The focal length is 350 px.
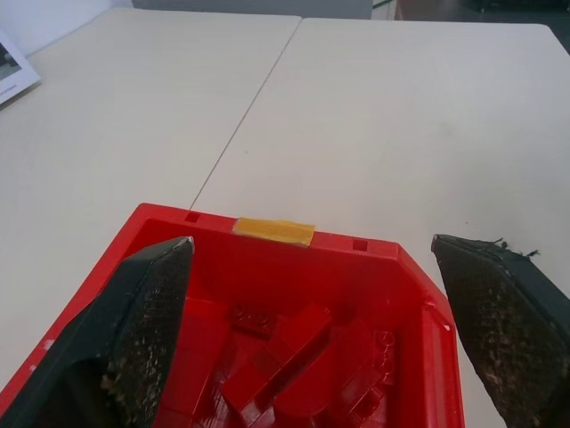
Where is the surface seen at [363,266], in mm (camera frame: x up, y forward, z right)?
(-27, 182, 41)

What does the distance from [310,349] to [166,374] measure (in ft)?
0.43

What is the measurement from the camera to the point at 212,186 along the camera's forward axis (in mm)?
332

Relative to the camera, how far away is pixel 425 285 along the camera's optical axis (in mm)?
173

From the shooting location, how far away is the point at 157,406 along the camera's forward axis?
0.07 metres

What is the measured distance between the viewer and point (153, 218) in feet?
0.67

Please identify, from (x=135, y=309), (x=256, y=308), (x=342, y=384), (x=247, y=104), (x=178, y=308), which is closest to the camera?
(x=135, y=309)

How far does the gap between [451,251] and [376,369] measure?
0.389 ft

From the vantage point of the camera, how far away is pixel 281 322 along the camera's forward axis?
224mm

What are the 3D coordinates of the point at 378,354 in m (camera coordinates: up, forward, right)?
(-0.078, 0.196, 0.052)

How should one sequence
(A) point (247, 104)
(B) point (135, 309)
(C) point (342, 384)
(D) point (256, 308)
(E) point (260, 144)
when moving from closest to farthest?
(B) point (135, 309), (C) point (342, 384), (D) point (256, 308), (E) point (260, 144), (A) point (247, 104)

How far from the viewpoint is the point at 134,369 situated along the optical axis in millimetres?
61

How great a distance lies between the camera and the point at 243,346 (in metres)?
0.22

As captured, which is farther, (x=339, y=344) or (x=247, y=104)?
(x=247, y=104)

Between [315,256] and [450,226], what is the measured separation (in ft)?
0.50

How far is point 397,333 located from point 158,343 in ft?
0.54

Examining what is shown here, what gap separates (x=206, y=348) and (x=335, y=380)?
0.230 feet

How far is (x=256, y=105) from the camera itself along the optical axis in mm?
429

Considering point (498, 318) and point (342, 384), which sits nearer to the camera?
point (498, 318)

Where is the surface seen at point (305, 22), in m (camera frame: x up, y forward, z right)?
(0.329, 0.601, 0.034)

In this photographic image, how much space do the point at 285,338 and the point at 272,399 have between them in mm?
31

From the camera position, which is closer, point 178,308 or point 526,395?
point 526,395

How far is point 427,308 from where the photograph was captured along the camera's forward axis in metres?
0.17
